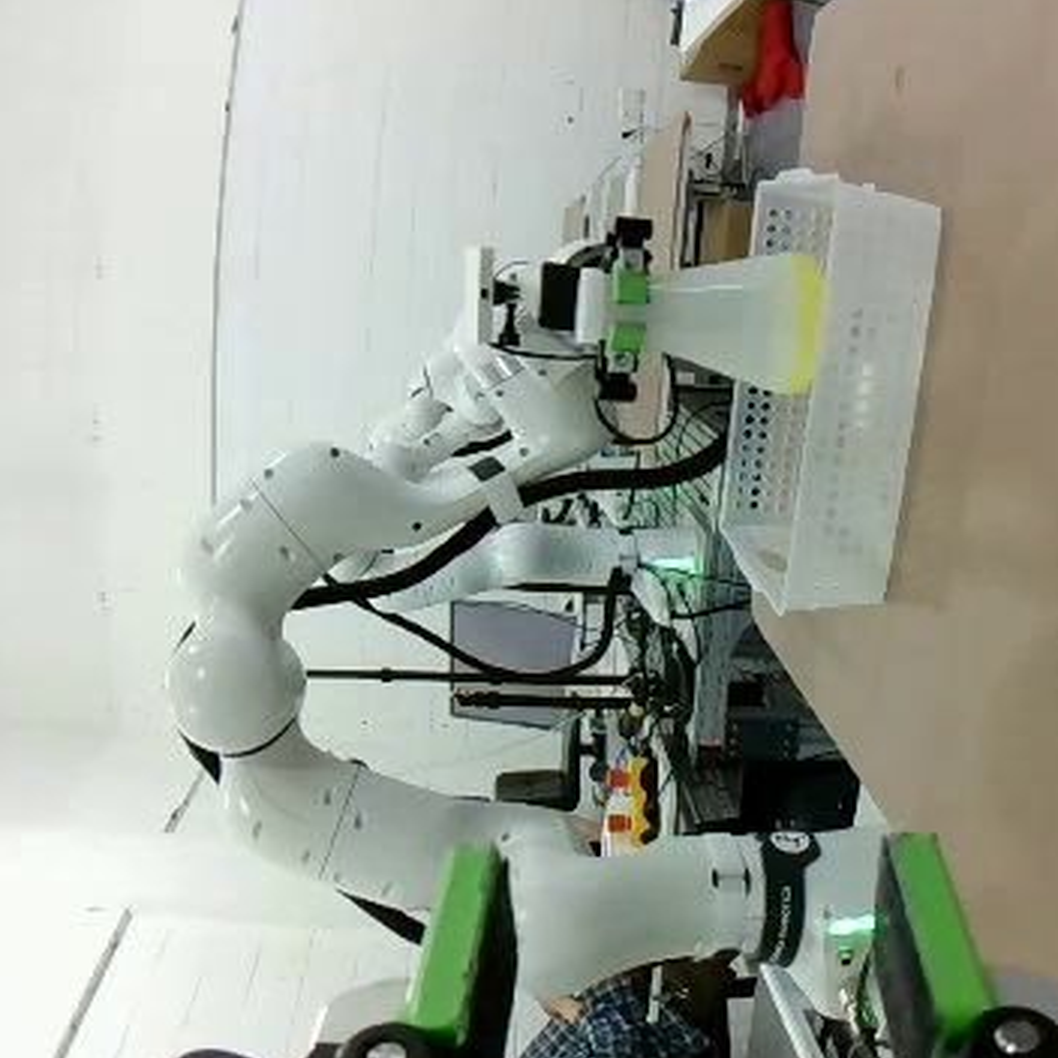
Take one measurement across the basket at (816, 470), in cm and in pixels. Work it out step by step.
Real size ≈ 27.4 cm
Edge pixels: (804, 608), (850, 187)
Size in the image = √((850 - 804)² + (608 - 187)²) = 424 px
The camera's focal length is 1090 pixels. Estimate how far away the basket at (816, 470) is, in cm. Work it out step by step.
Distance from the camera = focal length × real size / size in the image = 1090 × 27.4 / 424 = 70.4 cm
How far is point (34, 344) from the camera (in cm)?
378.5
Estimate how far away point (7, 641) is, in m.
4.128
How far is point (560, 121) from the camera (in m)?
4.045
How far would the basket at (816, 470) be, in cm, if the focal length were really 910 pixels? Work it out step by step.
Distance from the camera = focal length × real size / size in the image = 910 × 27.4 / 424 = 58.8 cm
